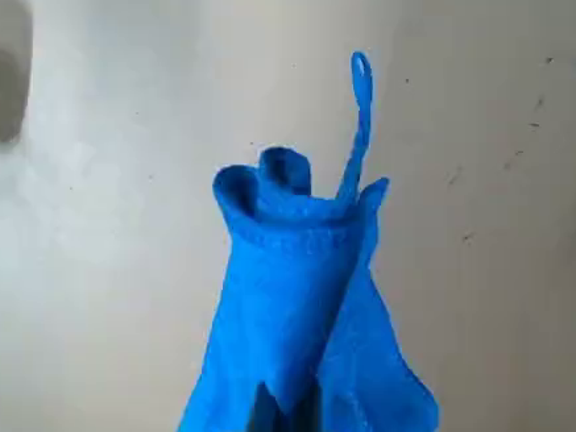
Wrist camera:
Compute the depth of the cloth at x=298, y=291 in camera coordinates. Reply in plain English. It's 149 mm away.
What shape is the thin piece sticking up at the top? It is a long, narrow loop.
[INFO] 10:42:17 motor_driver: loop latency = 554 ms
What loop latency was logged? 554 ms
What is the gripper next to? The blue cloth
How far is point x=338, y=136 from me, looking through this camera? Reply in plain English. I'd say 476 mm.
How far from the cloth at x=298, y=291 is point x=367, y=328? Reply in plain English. Just about 28 mm.
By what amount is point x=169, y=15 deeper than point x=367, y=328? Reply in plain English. It's 319 mm farther away.
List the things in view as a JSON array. ["blue cloth with a hanging loop", "dark gripper tips", "pale surface with dark marks"]
